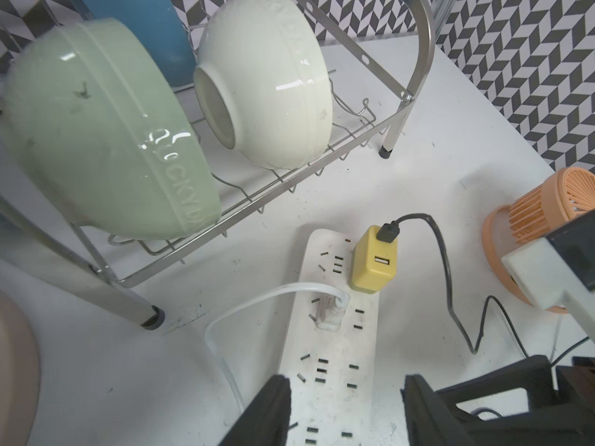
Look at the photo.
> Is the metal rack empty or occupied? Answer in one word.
Occupied
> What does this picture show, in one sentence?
A white surface holds a metal dish rack with bowls, a white power strip with a yellow USB charger and a white cable plugged in, and an orange slatted object, with dark gripper fingers at the bottom edge.
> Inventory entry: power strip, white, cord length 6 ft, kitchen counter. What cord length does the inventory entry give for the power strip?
6 ft
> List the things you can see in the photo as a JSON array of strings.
["green bowl", "white bowl", "blue object", "metal dish rack", "white power strip", "yellow USB charger", "black cable", "white cable", "orange slatted object", "patterned wall", "white surface", "gripper fingers"]
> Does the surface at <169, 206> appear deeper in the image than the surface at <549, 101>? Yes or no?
No
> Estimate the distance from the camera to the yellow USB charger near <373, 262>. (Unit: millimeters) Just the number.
189
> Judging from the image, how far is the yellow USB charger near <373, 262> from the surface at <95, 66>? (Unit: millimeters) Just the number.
181
